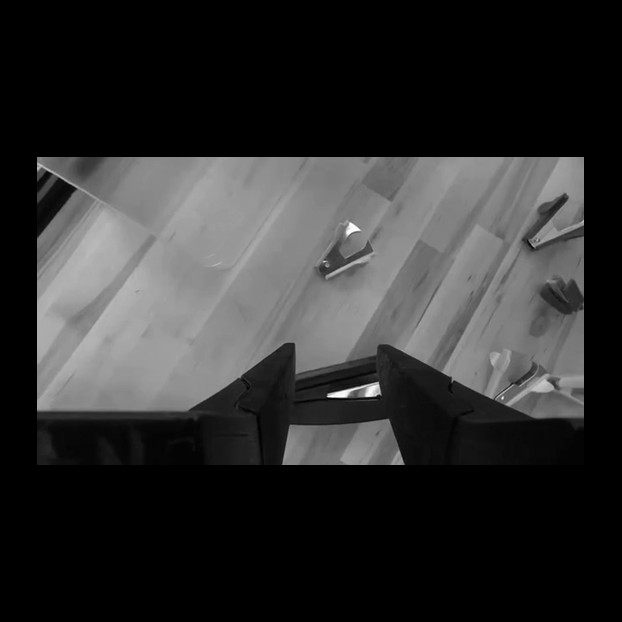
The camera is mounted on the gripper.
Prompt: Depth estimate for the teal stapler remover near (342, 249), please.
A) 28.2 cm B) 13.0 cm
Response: A

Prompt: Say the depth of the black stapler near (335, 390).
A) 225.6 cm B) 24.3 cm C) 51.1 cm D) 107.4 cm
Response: B

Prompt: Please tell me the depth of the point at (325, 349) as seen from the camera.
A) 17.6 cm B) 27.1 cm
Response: B

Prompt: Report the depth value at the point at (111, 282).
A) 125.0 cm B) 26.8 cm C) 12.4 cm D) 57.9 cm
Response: B

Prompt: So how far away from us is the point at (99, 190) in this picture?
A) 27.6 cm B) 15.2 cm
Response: A

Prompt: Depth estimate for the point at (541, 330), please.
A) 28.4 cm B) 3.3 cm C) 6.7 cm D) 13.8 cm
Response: A

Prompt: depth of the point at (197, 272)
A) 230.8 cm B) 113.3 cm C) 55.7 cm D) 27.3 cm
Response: D

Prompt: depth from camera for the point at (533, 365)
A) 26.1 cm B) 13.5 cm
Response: A

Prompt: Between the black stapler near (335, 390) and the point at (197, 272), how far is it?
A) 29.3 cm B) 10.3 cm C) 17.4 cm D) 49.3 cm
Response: C

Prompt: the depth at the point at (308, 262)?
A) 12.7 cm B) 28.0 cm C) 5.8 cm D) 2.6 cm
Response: B

